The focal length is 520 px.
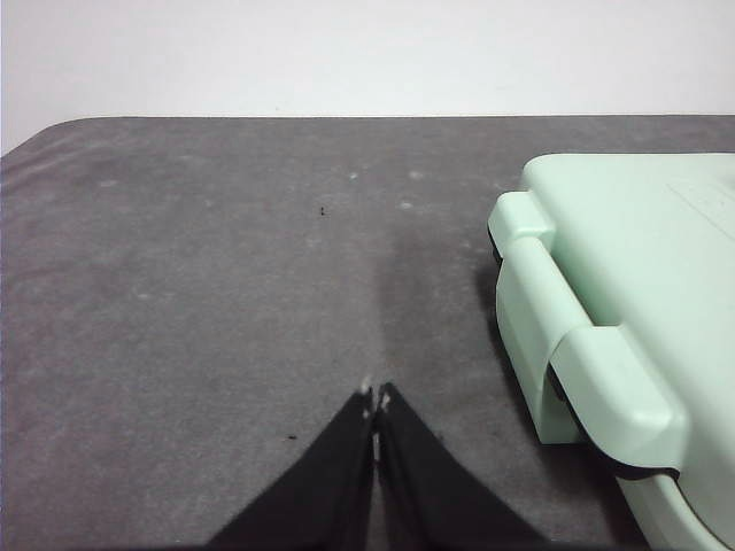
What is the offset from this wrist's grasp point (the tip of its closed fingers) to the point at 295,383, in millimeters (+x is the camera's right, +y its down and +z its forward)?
(-45, 30, 162)

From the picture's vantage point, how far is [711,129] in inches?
25.90

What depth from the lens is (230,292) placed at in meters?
0.35

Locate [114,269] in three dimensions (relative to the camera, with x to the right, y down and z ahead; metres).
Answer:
(-0.189, -0.005, 0.379)

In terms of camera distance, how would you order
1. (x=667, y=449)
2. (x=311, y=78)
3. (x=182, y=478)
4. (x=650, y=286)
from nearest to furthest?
(x=667, y=449) < (x=650, y=286) < (x=182, y=478) < (x=311, y=78)

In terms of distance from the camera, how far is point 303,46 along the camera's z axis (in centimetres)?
64.4

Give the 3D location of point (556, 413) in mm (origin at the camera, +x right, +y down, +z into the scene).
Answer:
(81, 62, 236)

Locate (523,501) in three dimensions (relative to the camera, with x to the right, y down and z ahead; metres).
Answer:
(0.064, 0.098, 0.228)

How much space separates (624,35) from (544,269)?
55.8 centimetres

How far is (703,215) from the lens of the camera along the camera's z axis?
10.28 inches

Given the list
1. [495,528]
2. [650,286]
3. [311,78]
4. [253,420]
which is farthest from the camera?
[311,78]

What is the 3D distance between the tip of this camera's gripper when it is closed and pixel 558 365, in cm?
11.2

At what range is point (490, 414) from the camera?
268mm

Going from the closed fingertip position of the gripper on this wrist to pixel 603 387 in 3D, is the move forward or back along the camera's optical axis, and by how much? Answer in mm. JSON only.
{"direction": "forward", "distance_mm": 59}

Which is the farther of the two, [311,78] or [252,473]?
[311,78]

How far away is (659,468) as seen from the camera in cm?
17.5

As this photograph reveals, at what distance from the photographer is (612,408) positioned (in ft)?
0.58

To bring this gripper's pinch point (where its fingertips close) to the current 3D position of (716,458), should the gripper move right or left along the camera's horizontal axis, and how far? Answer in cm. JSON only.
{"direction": "right", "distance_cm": 10.0}

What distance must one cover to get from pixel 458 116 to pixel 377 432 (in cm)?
65.4

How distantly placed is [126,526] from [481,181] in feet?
1.36

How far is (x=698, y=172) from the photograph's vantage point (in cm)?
30.9

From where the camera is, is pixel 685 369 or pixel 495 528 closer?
pixel 495 528

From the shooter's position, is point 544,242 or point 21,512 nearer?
point 21,512

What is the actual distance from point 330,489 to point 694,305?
0.18 m

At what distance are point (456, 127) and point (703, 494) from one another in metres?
0.56

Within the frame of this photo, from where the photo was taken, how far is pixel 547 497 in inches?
9.01

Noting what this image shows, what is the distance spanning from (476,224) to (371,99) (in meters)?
0.32
